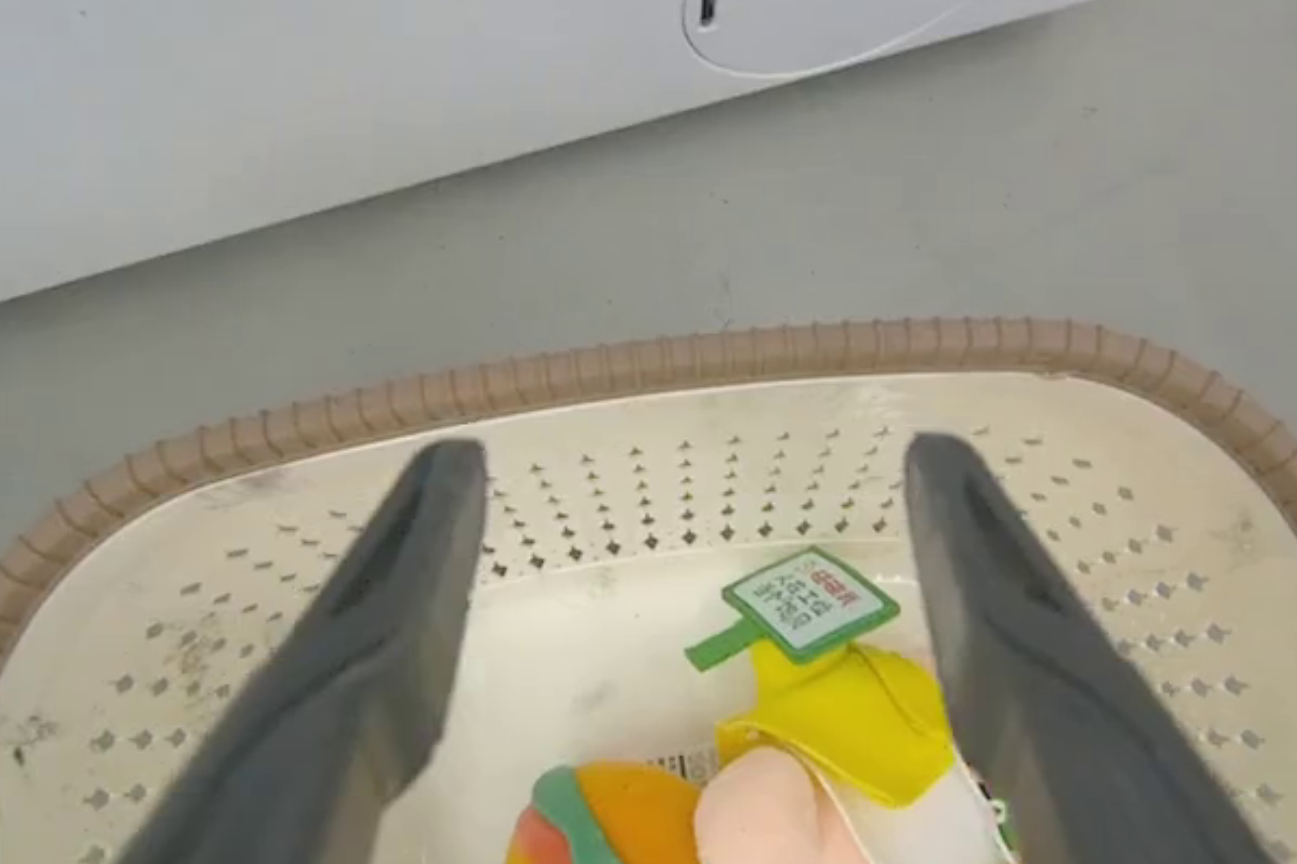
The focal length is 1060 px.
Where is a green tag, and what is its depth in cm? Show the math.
Pixel: (808, 603)
Edges: (688, 657), (866, 578)
Size in the image = √((866 − 688)² + (657 − 578)²) = 195 px
Actual size ≈ 5.9 cm
Distance = focal length × actual size / size in the image = 1060 × 5.9 / 195 = 32.1 cm
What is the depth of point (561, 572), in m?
0.342
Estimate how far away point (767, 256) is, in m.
0.402
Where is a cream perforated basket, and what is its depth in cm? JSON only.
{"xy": [693, 451], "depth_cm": 26.1}
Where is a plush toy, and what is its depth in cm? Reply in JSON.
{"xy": [847, 815], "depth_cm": 27.2}
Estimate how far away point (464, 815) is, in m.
0.346
